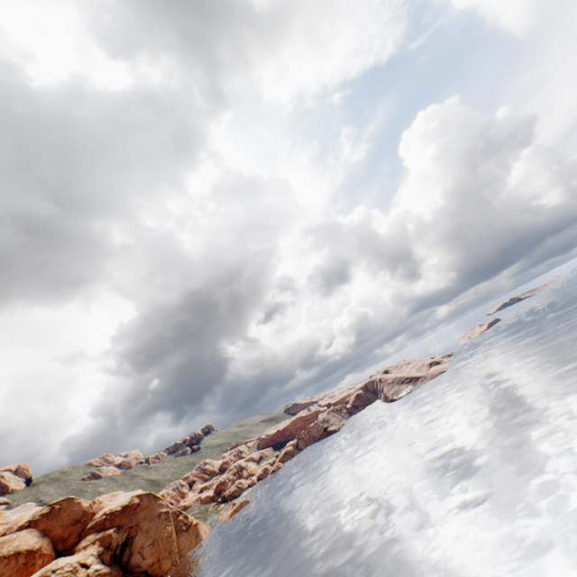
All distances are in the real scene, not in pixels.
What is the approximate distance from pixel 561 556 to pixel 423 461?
1265 inches

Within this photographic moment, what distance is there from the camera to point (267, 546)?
55812 millimetres

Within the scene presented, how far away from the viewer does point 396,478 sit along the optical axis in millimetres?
53844

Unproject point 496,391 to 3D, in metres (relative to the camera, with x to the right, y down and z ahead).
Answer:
(49.21, 24.44, 68.31)

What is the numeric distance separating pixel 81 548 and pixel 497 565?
9481 centimetres

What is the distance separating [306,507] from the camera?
209 feet

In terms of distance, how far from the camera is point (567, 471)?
108 feet

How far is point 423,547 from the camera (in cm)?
3359

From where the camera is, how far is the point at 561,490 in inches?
1205

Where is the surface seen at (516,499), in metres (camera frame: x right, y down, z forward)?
(25.97, 24.01, 32.91)

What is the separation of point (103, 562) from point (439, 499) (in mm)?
79811

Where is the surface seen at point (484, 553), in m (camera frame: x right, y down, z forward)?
(19.37, 26.14, 28.50)

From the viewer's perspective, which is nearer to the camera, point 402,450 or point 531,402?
point 531,402

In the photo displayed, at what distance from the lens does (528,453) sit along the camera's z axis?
39.7 meters

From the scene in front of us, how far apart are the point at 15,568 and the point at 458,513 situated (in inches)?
3689

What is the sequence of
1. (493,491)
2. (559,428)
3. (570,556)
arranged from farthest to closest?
1. (559,428)
2. (493,491)
3. (570,556)

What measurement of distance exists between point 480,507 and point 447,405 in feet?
158

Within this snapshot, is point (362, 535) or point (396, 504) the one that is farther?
point (396, 504)

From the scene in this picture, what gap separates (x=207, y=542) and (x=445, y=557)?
72.8 meters

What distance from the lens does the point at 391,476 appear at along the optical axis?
5559cm

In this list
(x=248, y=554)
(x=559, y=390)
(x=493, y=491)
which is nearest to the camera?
(x=493, y=491)

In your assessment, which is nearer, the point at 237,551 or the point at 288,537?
the point at 288,537

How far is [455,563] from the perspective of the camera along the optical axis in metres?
29.1
